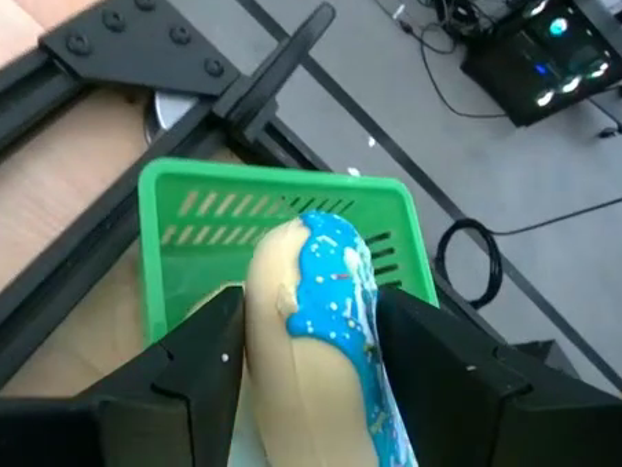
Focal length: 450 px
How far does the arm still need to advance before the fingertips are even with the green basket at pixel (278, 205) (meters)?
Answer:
Approx. 0.069 m
